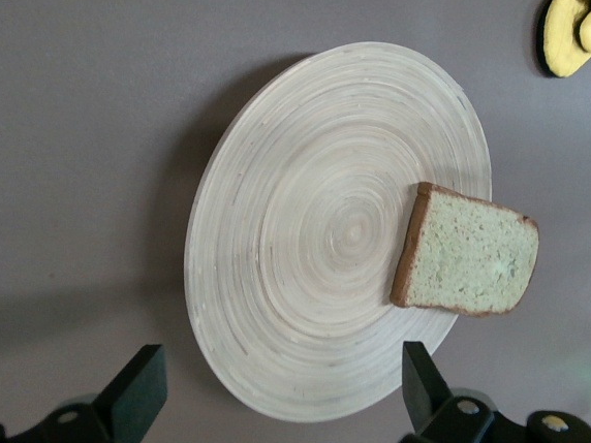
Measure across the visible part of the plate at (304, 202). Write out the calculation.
True size ≈ 29.1 cm
Opposite edges: (279, 419), (387, 43)
Apparent size = √((387 − 279)² + (419 − 43)²) = 391 px
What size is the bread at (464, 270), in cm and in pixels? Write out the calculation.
True size ≈ 10.7 cm
Opposite edges: (454, 311), (483, 201)
Apparent size = √((483 − 454)² + (311 − 201)²) = 114 px
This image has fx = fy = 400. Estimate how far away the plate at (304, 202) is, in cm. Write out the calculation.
Distance from the camera = focal length × true size / apparent size = 400 × 29.1 / 391 = 29.8 cm
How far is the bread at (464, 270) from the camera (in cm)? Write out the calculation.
Distance from the camera = focal length × true size / apparent size = 400 × 10.7 / 114 = 37.5 cm
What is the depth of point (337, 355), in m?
0.35
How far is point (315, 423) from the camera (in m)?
0.38
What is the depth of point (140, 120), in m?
0.25
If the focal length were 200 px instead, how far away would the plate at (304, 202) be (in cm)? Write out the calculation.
Distance from the camera = focal length × true size / apparent size = 200 × 29.1 / 391 = 14.9 cm
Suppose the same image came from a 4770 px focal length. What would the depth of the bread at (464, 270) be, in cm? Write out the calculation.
Distance from the camera = focal length × true size / apparent size = 4770 × 10.7 / 114 = 447.7 cm
